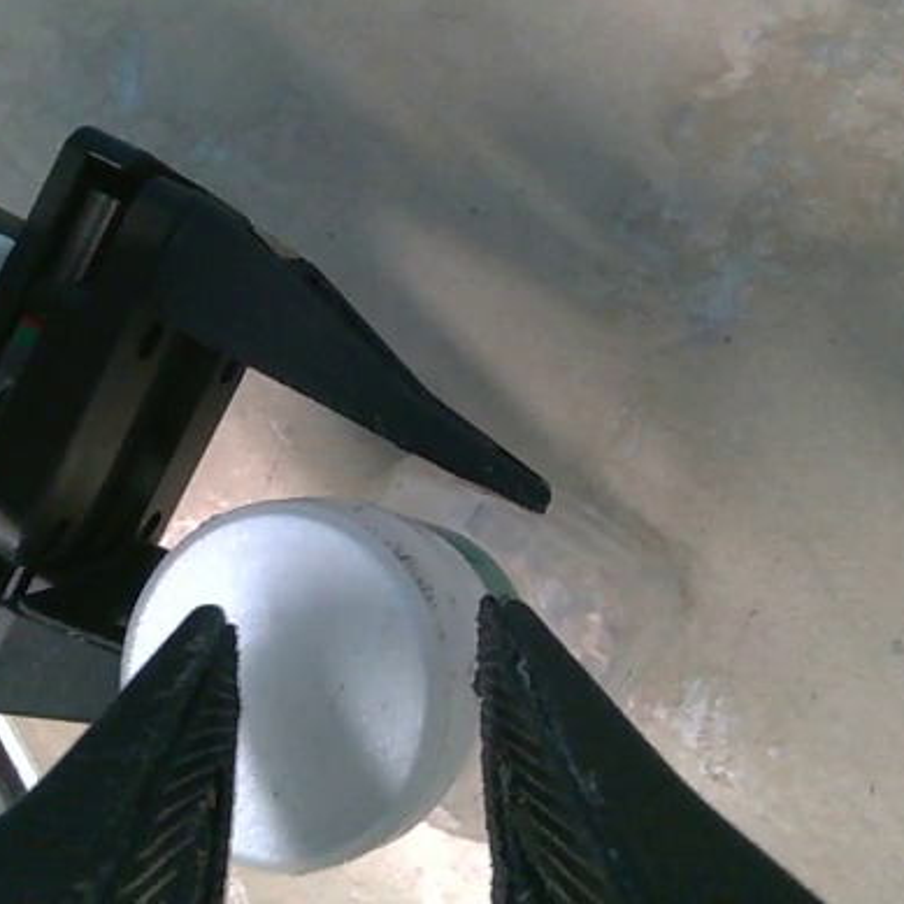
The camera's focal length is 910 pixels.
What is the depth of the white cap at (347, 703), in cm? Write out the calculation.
Actual size ≈ 3.9 cm
Opposite edges: (228, 514), (420, 818)
Size in pixels = √((420 − 228)² + (818 − 514)²) = 360 px
Distance = focal length × actual size ÷ size in pixels = 910 × 3.9 ÷ 360 = 9.9 cm
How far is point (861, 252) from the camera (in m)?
0.233
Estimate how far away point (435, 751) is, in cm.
9.5
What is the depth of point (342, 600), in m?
0.099
